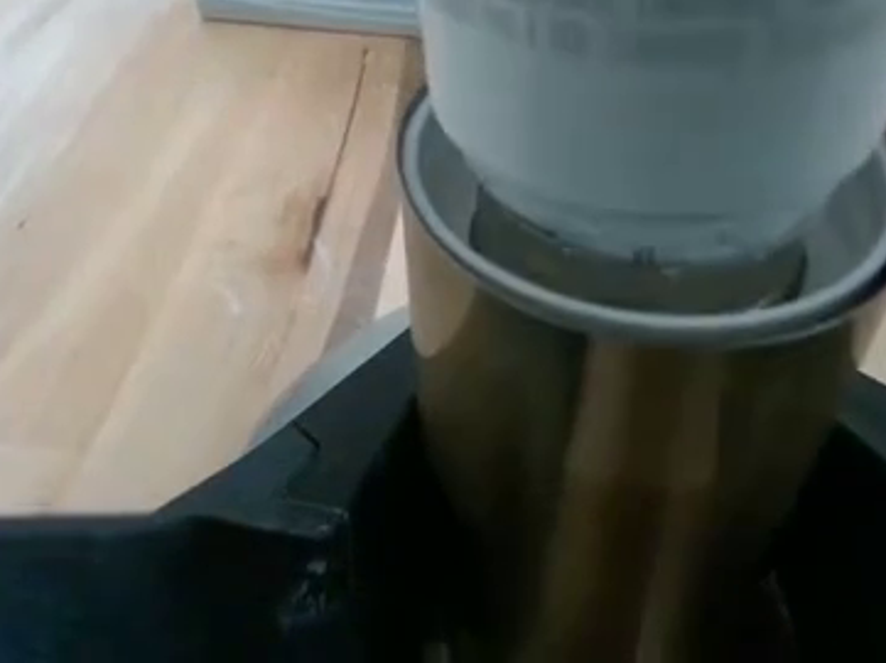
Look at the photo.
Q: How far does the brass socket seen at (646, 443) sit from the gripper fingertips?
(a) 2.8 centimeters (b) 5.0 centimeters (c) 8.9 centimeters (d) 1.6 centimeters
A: b
